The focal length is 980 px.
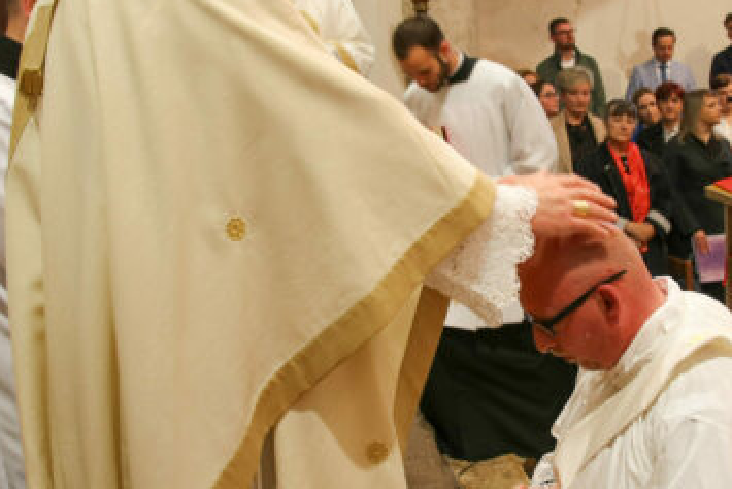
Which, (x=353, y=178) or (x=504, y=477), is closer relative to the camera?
(x=353, y=178)

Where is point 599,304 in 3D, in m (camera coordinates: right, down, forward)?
(0.38, 0.10, 1.58)

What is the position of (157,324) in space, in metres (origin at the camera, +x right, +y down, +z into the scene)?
(-0.28, 0.11, 1.43)

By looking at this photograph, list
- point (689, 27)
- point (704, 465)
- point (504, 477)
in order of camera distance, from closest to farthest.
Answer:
point (704, 465)
point (504, 477)
point (689, 27)

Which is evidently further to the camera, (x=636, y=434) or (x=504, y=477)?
(x=504, y=477)

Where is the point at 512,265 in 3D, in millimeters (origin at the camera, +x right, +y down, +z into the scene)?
(217, 31, 1445)

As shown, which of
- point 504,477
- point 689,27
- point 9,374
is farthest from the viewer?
point 689,27

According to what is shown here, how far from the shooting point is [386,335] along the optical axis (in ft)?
5.07

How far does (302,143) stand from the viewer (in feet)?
4.70

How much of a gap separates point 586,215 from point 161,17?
27.3 inches

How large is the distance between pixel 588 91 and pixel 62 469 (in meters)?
5.56

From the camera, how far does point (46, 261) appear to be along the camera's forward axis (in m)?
1.56

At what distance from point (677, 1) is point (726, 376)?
1024 cm

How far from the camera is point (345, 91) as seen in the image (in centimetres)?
144

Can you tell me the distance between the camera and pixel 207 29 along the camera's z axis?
144 cm

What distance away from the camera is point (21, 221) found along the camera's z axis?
167 centimetres

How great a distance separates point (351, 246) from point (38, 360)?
0.58 m

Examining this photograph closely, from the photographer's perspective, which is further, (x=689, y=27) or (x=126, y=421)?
(x=689, y=27)

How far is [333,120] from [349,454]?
1.61ft

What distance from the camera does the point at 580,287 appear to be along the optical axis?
157 centimetres

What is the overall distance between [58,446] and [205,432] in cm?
28

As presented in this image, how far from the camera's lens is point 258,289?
1460mm

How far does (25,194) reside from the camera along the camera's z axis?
1.67 m
